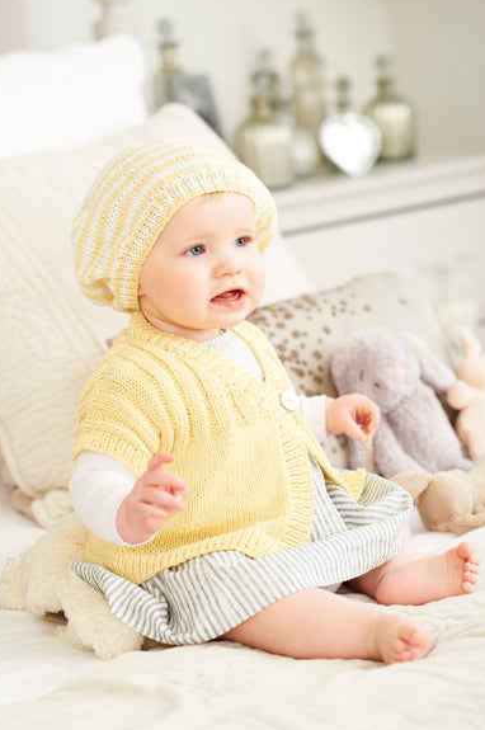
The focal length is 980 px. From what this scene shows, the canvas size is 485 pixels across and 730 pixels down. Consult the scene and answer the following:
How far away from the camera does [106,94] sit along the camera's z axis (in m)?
1.71

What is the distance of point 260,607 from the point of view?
90 centimetres

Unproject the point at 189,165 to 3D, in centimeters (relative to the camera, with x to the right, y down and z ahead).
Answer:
(-5, -20, 100)

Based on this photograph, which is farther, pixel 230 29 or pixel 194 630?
pixel 230 29

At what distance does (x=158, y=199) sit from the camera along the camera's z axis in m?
0.99

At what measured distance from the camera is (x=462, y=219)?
2.46 m

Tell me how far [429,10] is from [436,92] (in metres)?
0.23

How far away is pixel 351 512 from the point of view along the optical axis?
1.06 m

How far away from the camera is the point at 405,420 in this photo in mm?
1338

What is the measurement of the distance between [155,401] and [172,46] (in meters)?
1.61

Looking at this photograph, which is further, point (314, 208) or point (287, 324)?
point (314, 208)

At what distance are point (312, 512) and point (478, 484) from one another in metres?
0.31

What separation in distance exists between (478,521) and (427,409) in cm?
21

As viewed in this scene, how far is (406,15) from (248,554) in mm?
2316

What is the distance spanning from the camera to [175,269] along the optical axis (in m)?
0.99

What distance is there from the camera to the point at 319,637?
88cm

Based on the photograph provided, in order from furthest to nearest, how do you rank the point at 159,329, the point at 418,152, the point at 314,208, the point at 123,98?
1. the point at 418,152
2. the point at 314,208
3. the point at 123,98
4. the point at 159,329

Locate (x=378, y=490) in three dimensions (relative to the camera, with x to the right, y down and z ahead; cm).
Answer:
(15, 14, 112)

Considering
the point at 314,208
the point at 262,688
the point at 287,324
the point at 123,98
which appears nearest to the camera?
the point at 262,688

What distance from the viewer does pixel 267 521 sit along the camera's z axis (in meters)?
0.98

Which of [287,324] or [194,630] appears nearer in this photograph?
[194,630]

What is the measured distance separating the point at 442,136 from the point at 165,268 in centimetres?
211

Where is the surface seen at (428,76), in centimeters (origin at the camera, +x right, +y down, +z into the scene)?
(54, -84, 288)
